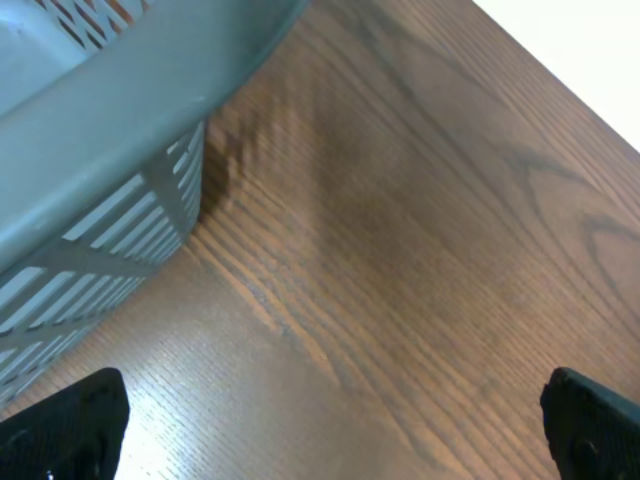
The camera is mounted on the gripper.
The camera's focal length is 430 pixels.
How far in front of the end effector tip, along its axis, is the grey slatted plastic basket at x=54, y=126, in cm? 1.1
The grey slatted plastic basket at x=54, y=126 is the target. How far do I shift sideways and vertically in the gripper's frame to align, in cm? 5.1 to the left / 5.6 up
